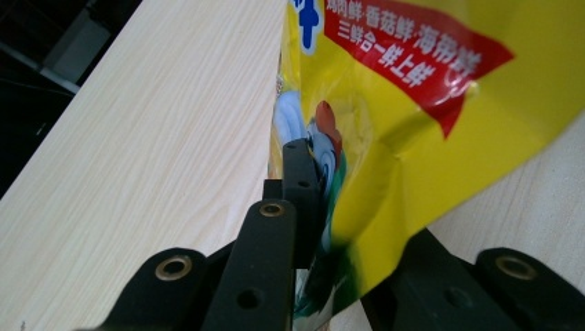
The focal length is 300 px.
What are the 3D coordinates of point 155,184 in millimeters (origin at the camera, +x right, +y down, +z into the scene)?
(-124, 17, 270)

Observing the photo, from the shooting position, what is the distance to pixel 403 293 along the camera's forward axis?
5.8cm

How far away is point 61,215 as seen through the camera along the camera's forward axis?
318 mm

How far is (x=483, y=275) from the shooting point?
0.060 metres

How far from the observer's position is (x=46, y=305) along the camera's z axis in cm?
27.0

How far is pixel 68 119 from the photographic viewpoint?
1.333 ft

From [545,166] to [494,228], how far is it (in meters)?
0.040

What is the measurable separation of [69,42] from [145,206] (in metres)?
1.474

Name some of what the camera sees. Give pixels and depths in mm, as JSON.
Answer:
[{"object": "pouch", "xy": [427, 124], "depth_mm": 54}]

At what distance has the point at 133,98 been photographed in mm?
350

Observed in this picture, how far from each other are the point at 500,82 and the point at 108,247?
306 mm

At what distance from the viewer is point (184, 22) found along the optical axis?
0.368 meters

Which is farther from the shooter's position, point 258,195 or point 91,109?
point 91,109

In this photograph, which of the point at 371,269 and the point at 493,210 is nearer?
the point at 371,269

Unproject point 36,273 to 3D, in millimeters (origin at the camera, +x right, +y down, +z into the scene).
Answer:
(-255, 108, 296)

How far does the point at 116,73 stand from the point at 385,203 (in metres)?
0.439

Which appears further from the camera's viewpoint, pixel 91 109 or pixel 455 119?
pixel 91 109

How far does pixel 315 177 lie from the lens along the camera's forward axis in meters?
0.096
